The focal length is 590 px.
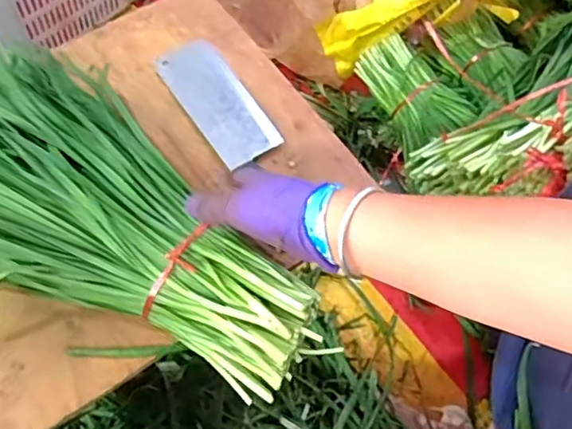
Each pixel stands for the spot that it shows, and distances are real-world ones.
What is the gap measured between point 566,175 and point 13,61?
59.7 cm

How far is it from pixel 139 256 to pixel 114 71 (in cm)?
27.3

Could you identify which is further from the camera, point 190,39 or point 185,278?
point 190,39

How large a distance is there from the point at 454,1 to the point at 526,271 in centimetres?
62.6

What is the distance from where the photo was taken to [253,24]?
1.056m

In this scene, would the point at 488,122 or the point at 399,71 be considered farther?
the point at 399,71

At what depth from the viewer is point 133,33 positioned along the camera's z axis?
69.6 cm

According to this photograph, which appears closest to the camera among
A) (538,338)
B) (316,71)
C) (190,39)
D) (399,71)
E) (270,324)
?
(538,338)

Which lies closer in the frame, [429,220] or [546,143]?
[429,220]

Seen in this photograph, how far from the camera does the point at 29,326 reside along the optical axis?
1.744ft

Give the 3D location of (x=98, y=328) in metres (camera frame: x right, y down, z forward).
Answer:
(-0.169, 0.103, 0.531)

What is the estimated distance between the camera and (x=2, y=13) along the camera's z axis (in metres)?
0.884

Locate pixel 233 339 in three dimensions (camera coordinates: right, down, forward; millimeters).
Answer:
(-43, 102, 482)

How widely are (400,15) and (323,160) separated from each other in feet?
1.158

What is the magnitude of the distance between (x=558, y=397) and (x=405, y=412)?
26.4 centimetres

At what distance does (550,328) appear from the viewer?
326 millimetres

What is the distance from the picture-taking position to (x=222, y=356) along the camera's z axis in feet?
1.604

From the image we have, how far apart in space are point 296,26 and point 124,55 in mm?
436

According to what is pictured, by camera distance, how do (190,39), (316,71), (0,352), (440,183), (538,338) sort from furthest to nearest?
(316,71) → (440,183) → (190,39) → (0,352) → (538,338)

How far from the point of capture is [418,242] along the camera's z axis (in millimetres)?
360

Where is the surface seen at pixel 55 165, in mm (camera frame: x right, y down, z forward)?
(-207, -44, 532)

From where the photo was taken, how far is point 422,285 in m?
0.377

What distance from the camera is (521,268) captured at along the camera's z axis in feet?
1.037
